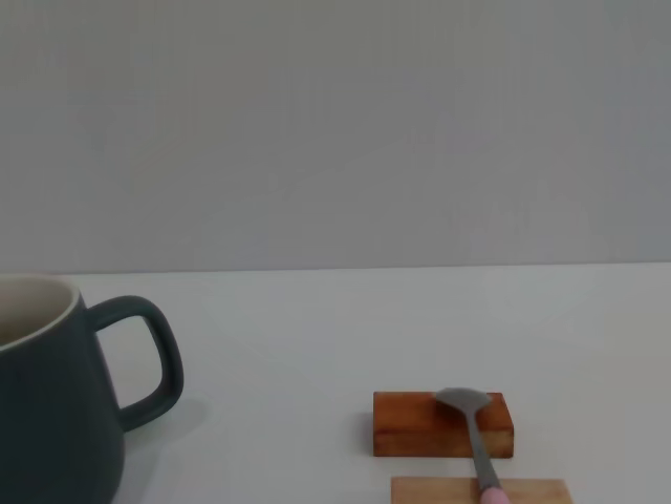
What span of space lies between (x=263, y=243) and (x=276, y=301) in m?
0.065

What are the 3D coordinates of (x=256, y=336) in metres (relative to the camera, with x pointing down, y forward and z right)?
(0.052, 0.395, -0.054)

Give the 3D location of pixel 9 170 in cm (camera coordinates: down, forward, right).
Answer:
(-6.1, 47.5, -24.6)

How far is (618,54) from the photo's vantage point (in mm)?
429

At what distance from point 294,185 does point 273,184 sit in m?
0.016

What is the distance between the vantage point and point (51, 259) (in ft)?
1.648

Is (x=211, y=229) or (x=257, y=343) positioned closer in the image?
(x=257, y=343)

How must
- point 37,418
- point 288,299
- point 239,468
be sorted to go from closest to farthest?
point 37,418, point 239,468, point 288,299

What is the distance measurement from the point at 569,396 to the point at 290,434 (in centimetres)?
14.2

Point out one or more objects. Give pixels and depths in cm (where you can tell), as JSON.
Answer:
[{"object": "reddish-brown block", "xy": [414, 426], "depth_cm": 27.9}, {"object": "tan block", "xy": [440, 491]}, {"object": "pink spoon", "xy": [478, 441], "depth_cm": 27.0}]

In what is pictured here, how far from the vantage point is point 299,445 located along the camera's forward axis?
0.953ft

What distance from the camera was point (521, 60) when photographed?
1.416 ft

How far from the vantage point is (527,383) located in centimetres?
33.6

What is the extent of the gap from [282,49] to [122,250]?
19.9 cm

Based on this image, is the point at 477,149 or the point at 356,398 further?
the point at 477,149

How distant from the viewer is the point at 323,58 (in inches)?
17.05

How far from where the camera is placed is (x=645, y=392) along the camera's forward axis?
0.326 m

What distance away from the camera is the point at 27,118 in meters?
0.458
